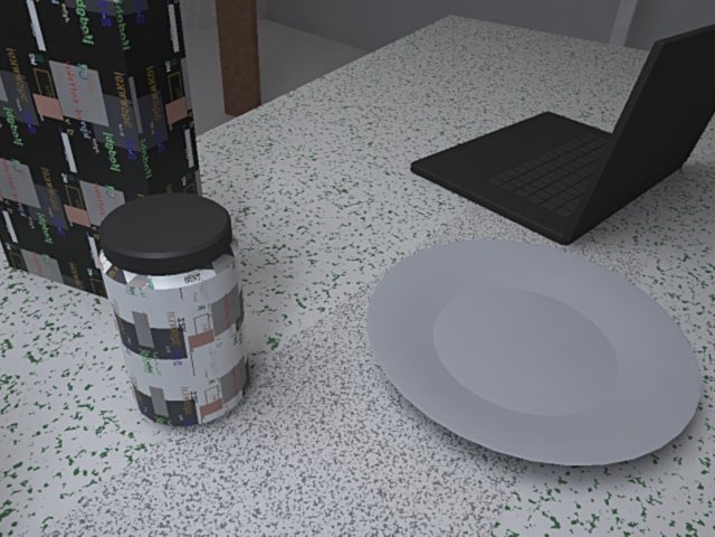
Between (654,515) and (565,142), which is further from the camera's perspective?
(565,142)

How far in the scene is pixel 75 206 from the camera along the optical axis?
1.470ft

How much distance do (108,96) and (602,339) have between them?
41.2cm

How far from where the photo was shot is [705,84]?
2.027ft

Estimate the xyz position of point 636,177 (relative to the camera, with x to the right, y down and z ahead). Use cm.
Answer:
(31.9, -10.4, 63.4)

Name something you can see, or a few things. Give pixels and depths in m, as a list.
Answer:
- plate (533, 351): 0.455 m
- laptop (565, 152): 0.773 m
- jar (177, 305): 0.327 m

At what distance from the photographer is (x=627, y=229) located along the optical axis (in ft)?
2.082

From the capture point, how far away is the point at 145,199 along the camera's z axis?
35.7cm

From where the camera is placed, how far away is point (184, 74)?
41.1 cm

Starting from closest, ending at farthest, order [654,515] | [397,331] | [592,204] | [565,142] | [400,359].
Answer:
[654,515] < [400,359] < [397,331] < [592,204] < [565,142]

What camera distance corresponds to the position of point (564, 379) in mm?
431

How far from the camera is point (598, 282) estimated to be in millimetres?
517

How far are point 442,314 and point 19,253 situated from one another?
0.362 meters

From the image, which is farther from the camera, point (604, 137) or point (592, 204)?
point (604, 137)

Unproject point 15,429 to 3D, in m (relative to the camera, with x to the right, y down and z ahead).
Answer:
(-0.218, 0.103, 0.386)

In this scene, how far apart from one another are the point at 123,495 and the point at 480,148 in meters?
0.599

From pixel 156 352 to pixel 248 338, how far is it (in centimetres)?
12.2

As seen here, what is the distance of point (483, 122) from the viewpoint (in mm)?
887
